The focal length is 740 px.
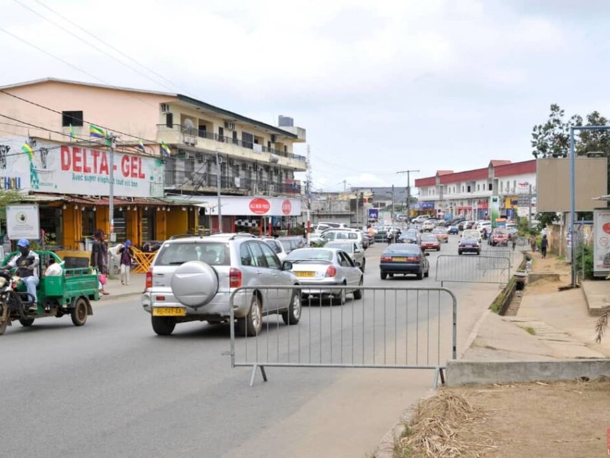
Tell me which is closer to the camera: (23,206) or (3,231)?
(23,206)

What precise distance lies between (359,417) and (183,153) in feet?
151

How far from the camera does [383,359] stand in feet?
34.6

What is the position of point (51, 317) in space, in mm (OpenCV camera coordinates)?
(-5689, 1974, 16518)

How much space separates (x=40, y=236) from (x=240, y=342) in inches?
722

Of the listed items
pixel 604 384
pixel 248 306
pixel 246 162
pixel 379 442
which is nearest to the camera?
pixel 379 442

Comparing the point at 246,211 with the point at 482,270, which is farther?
the point at 246,211

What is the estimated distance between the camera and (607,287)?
21804 millimetres

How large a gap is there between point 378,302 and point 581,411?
6.50 m

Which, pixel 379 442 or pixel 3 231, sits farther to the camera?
pixel 3 231

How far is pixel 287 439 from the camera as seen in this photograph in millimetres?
6858

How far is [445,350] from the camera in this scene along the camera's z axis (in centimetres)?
1162

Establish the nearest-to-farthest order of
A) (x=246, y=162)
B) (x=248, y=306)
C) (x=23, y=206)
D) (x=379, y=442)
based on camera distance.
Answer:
(x=379, y=442) → (x=248, y=306) → (x=23, y=206) → (x=246, y=162)

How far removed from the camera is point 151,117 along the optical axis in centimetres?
5155

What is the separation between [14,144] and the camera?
1193 inches

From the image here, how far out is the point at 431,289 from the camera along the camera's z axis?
9371mm

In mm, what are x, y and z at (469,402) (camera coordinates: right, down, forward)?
(1665, 1750, 7505)

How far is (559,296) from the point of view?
75.1 feet

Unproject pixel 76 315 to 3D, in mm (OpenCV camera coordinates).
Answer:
(-4796, 1803, 15447)

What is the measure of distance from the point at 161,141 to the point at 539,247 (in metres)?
28.9

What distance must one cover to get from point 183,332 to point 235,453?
8.00m

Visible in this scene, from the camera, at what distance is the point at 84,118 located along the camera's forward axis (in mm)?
52500

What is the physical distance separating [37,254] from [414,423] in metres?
11.4
